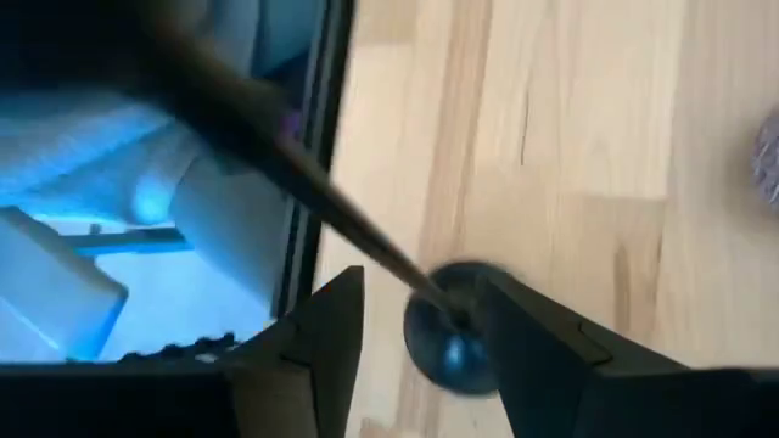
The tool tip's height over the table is 11.3 centimetres.
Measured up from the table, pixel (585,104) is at 0.0 centimetres.
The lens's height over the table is 21.8 centimetres.
